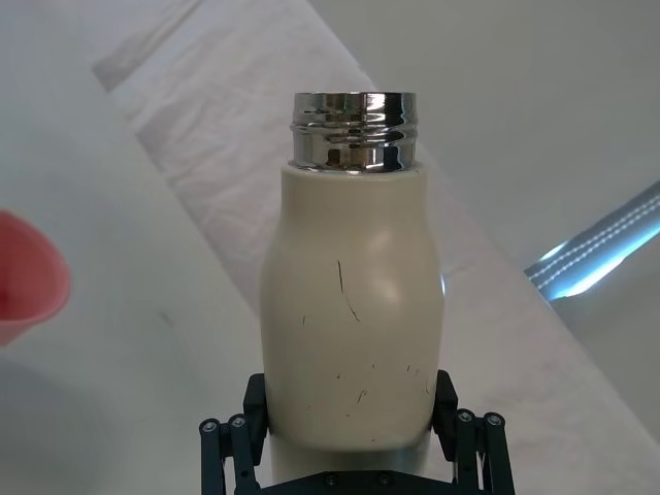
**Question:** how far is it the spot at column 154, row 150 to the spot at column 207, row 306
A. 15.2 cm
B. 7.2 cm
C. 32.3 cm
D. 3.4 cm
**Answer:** C.

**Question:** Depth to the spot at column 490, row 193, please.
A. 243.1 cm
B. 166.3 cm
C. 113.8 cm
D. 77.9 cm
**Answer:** D.

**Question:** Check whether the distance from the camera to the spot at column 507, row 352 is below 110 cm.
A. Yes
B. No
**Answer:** A.

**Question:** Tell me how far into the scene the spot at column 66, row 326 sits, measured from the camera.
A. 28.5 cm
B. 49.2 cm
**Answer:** A.

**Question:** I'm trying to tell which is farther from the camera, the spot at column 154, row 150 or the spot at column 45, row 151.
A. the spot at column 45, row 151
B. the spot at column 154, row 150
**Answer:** B.

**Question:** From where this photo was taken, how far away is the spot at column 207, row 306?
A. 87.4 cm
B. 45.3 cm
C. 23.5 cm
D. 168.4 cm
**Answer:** B.

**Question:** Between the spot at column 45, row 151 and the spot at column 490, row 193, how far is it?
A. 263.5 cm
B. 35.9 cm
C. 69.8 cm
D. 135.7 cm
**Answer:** C.

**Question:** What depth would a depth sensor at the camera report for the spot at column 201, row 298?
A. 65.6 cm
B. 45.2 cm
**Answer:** B.

